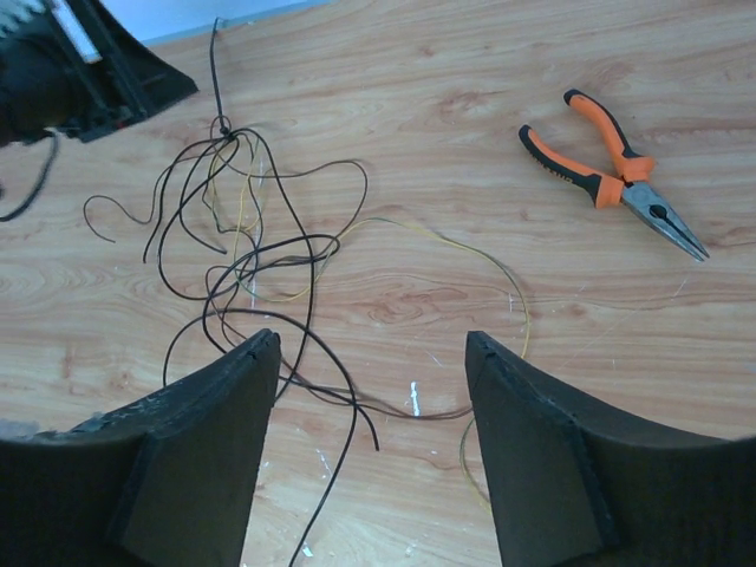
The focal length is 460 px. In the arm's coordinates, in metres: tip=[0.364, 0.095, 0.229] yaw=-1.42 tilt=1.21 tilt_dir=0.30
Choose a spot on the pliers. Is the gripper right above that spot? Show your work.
Pliers: pixel (607, 189)
Going straight down, the gripper lands at: (473, 390)
Offset right in the image ≈ 0.108 m
Offset up in the image ≈ 0.131 m
Image right, in the arm's axes = (cos(yaw), sin(yaw)) = (cos(-1.42), sin(-1.42)) = (0.150, -0.989)
Image up, in the arm's axes = (-sin(yaw), cos(yaw)) = (0.989, 0.150)
Move = offset right * image right + offset up * image up = 0.108 * (0.150, -0.989) + 0.131 * (0.989, 0.150) = (0.146, -0.087) m
Goal = tip + move = (0.364, 0.095) + (0.146, -0.087) = (0.510, 0.008) m
Length of the move = sqrt(0.146^2 + (-0.087)^2) = 0.170 m
Lined up (within 0.02 m)? 0.170 >= 0.02, so no
